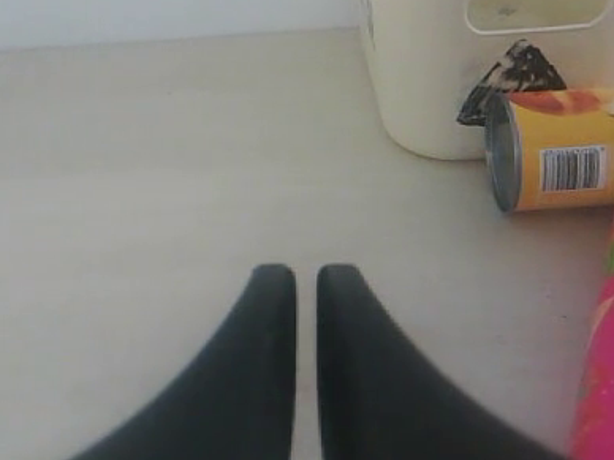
Operator: How far off is the table @ <46, 193> from whoever took this picture?
Robot: 49.9 cm
Operator: In three-dimensional space, how far apart are the yellow tube @ <591, 146> and the table @ <46, 193>?
Robot: 32.8 cm
Operator: How far back from the lens is the yellow tube @ <591, 146>?
Robot: 40.3 cm
Operator: Next: the spot at <523, 49> or the spot at <7, 35>, which is closer to the camera?
Robot: The spot at <523, 49>
Operator: distance from camera to the spot at <530, 114>?
Robot: 41.3 cm
Operator: Tell me if the spot at <467, 446> is nearer to the camera than 16 cm. Reply YES or NO.
Robot: YES
